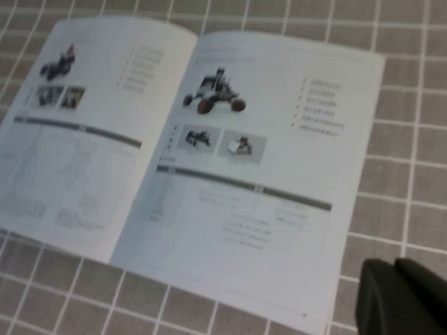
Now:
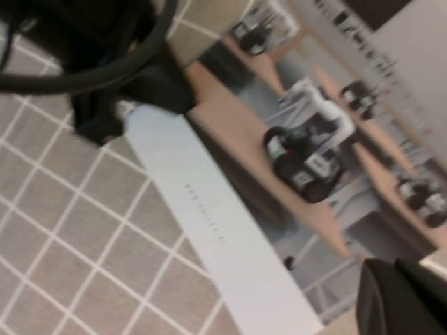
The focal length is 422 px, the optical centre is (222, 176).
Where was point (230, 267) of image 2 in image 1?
[215, 285]
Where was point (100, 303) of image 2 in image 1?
out of view
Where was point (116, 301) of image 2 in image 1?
out of view
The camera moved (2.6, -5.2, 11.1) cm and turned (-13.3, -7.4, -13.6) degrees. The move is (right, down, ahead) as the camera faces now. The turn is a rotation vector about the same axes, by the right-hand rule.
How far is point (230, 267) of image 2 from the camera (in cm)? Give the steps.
In image 1: (215, 285)
Lens distortion: small
Corrected for the turn = (215, 285) rotated by (13.3, 7.4, 13.6) degrees = (255, 187)
Shift in y = 187 - 267 = -80 px
Pixels from centre = 187 - 176 = 11 px
Depth = (focal length * move down - pixels from centre * move ahead) / shift = (422 * (-5.2) - 11 * 11.1) / (-80) = (-2194.4 - 122.1) / (-80) = -2316.5 / (-80) = 29.0 cm
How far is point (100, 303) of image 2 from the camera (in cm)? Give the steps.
In image 1: out of view, so can't triangulate
Depth by eye: about 31.4 cm
